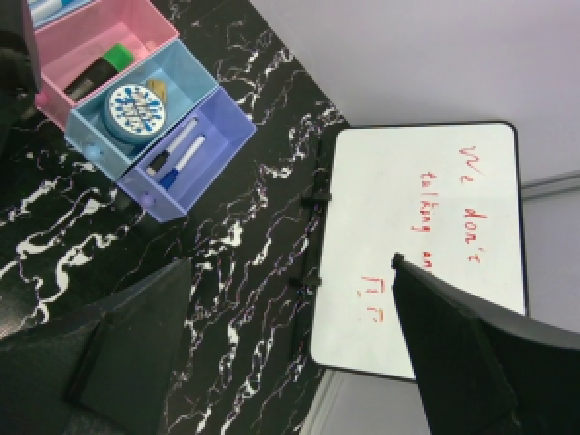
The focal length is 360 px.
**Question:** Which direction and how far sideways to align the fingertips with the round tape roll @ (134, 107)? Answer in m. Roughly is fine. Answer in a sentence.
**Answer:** It comes to 0.17 metres left.

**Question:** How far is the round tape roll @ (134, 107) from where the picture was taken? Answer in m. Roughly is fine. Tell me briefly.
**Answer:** About 0.39 metres from the camera.

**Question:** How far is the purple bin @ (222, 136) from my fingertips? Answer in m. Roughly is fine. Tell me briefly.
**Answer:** Roughly 0.42 metres.

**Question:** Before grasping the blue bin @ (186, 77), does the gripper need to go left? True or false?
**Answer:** True.

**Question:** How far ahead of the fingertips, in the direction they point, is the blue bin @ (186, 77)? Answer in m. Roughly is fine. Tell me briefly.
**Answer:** 0.37 metres more.

